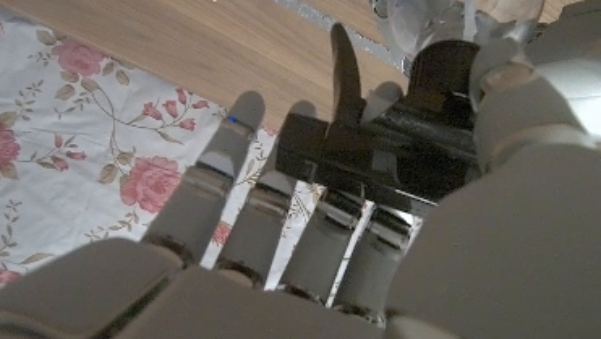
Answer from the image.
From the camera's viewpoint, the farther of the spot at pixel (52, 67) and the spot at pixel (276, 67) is the spot at pixel (52, 67).
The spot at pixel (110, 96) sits 562 mm from the camera.
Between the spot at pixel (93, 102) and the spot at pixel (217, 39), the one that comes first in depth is the spot at pixel (217, 39).
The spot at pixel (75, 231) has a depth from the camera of 507 mm.
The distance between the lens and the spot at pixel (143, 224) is 535 mm.
